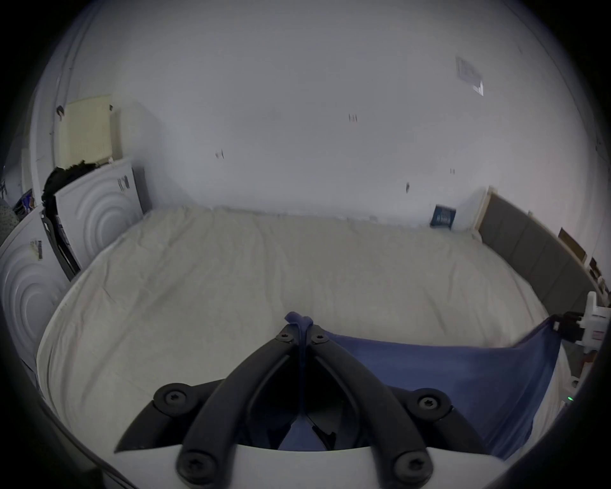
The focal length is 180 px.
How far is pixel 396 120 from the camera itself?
649 millimetres

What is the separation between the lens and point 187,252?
20.34 inches

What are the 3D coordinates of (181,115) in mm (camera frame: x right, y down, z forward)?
(-665, -699, 651)

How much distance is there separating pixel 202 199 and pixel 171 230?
381 millimetres

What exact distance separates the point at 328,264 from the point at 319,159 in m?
0.528

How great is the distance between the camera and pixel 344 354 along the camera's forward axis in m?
0.073

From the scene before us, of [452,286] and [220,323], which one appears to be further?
[452,286]

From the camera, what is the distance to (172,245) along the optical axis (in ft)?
1.770

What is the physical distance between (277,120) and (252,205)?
0.459 meters

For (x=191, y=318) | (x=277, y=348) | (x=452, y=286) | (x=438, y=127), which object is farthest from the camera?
(x=438, y=127)

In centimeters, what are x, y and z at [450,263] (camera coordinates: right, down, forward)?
(57.1, 7.1, 56.9)

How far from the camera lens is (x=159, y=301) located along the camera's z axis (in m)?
0.346

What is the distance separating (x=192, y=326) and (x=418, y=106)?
3.884 ft

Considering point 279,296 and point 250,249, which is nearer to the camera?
point 279,296

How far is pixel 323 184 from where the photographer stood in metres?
0.859

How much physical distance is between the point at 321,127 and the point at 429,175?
2.016 ft

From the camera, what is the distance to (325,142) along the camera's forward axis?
0.745 m

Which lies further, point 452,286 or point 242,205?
point 242,205

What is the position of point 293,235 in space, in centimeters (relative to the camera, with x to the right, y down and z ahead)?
(-4.5, -3.7, 66.0)

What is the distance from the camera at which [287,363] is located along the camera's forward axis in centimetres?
7.3

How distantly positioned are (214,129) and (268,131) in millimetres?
293

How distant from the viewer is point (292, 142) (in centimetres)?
75.4

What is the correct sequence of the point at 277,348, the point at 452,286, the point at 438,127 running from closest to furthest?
1. the point at 277,348
2. the point at 452,286
3. the point at 438,127
